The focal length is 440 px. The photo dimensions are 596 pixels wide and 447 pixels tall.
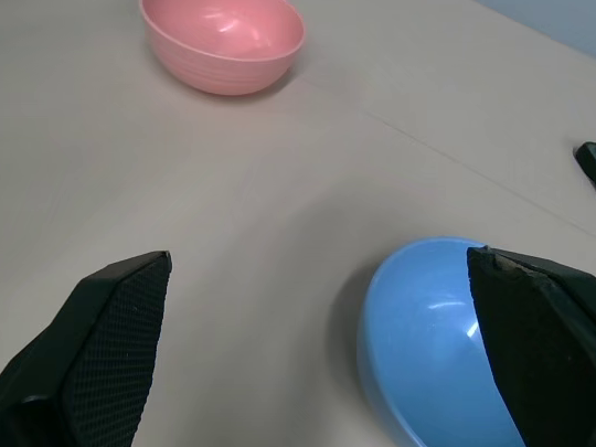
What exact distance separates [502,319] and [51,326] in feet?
0.262

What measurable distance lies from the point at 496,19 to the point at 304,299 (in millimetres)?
566

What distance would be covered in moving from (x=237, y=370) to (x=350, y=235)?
0.121 metres

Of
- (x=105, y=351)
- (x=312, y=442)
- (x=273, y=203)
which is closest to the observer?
(x=105, y=351)

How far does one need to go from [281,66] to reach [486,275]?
0.283 m

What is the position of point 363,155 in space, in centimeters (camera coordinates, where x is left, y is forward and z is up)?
(-5.3, 35.6, 5.6)

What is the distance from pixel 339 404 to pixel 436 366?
0.062 meters

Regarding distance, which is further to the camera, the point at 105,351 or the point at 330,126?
the point at 330,126

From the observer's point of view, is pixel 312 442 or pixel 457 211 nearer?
pixel 312 442

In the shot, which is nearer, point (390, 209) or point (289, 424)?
point (289, 424)

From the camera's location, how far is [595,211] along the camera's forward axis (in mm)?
398

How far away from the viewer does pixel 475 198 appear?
36.3 cm

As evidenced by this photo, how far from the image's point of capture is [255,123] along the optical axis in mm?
339

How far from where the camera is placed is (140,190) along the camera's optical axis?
0.271m

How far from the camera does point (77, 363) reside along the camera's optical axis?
0.195 feet

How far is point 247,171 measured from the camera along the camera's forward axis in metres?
0.308

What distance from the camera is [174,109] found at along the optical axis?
32.2cm

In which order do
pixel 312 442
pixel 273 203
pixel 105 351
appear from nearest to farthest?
pixel 105 351, pixel 312 442, pixel 273 203

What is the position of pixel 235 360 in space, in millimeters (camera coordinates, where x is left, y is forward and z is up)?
(32, 225, -71)

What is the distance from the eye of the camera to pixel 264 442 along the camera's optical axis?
20.7 cm

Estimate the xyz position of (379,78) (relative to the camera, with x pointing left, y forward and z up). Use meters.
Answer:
(-0.080, 0.432, 0.143)

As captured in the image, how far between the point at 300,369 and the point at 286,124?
196mm

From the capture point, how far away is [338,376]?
0.236 m
